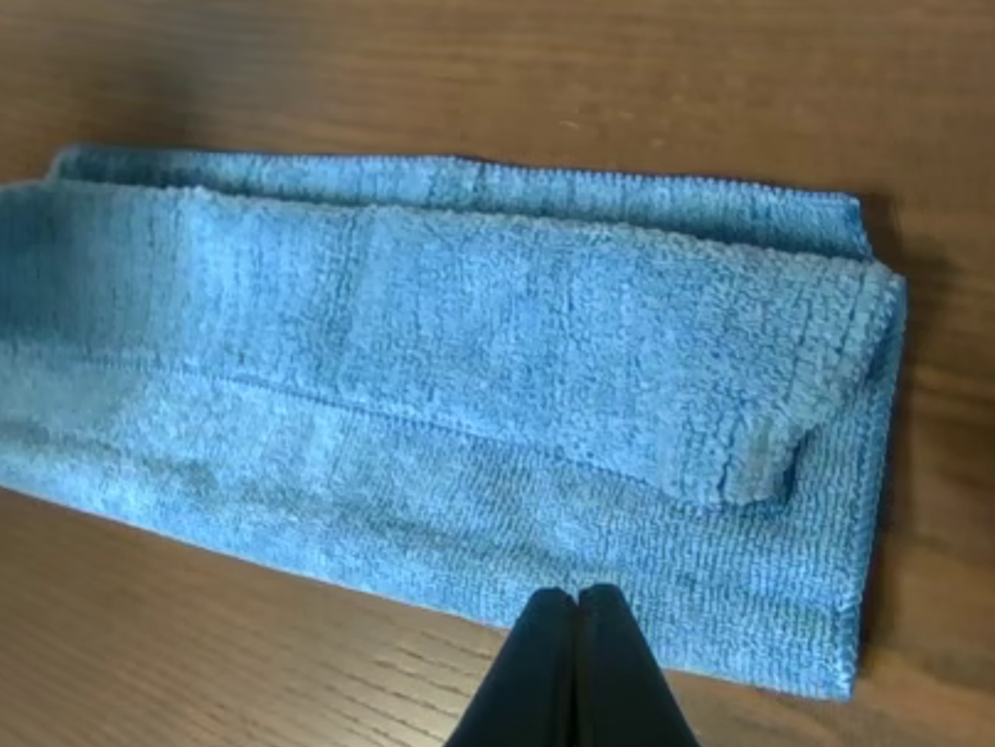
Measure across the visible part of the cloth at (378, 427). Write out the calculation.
Actual size ≈ 12.6 cm
Edge pixels: (356, 588), (416, 159)
Size in the image = √((416 − 356)² + (588 − 159)²) = 433 px
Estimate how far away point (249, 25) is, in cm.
29.3
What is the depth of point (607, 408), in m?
0.190
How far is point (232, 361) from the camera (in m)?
0.236
